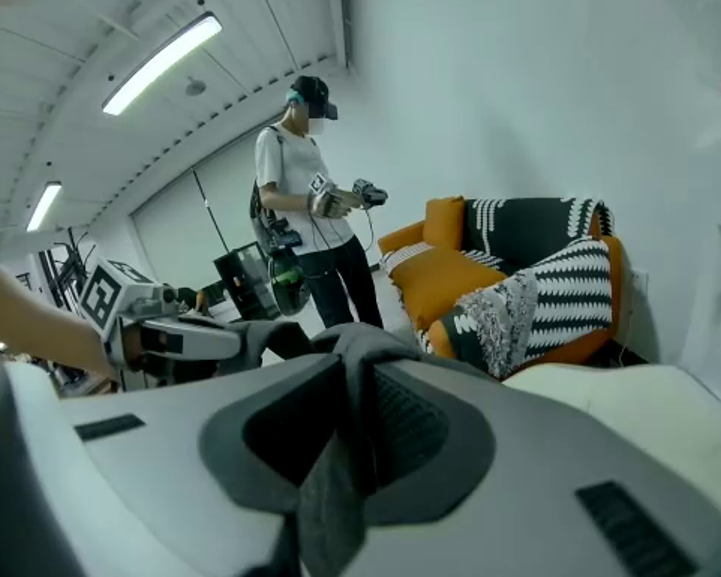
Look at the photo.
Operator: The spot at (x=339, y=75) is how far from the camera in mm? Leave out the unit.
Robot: 2186
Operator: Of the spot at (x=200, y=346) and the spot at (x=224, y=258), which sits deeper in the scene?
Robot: spot at (x=224, y=258)
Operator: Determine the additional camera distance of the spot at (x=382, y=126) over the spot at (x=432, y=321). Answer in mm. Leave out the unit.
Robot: 1480
